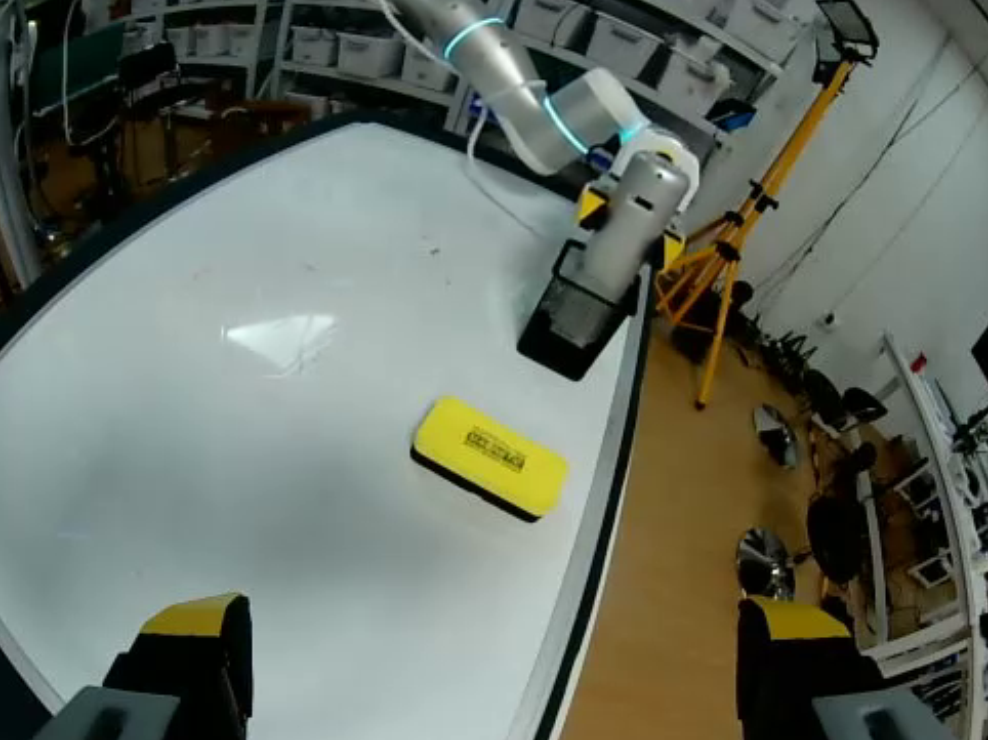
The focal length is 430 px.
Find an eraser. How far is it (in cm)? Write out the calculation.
Location: (488, 456)
Endpoints: (421, 421), (560, 497)
Apparent size = √((560 - 421)² + (497 - 421)²) = 158 px
Real size ≈ 11.3 cm
Depth = focal length · real size / apparent size = 430 · 11.3 / 158 = 30.8 cm
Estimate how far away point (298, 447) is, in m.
0.288
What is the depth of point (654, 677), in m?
1.025
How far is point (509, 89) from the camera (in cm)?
40.1
